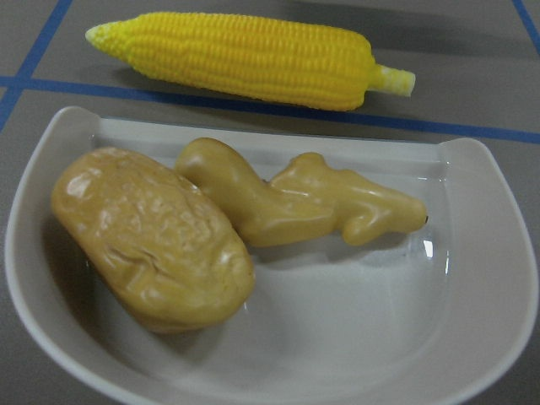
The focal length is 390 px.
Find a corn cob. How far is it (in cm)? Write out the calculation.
Pixel: (310, 65)
Edges: (86, 33), (414, 80)
Span in the image = √((414 - 86)² + (80 - 33)²) = 331 px
Physical span ≈ 20.9 cm
Depth = focal length × physical span / span in the image = 390 × 20.9 / 331 = 24.6 cm
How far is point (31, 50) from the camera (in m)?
0.273
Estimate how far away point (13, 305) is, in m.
0.182
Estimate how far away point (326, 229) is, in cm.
19.2
